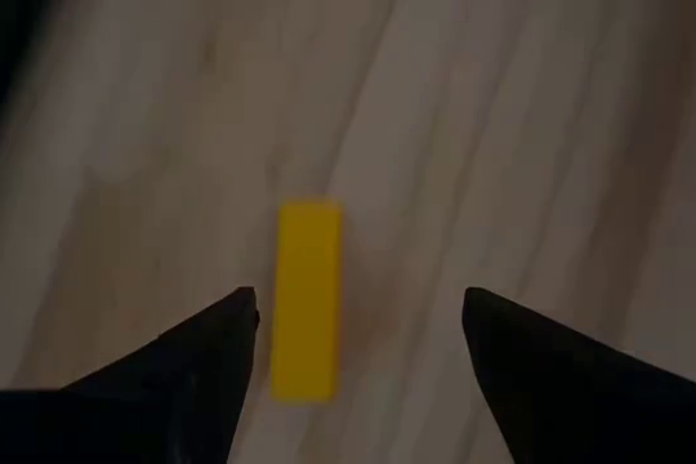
Measure the yellow block at column 306, row 297 for me, longest side. (in mm) Answer in a sentence.
My estimate is 76 millimeters.
the yellow block at column 306, row 297, width
(in mm) Answer in a sentence.
I'd say 25 millimeters.
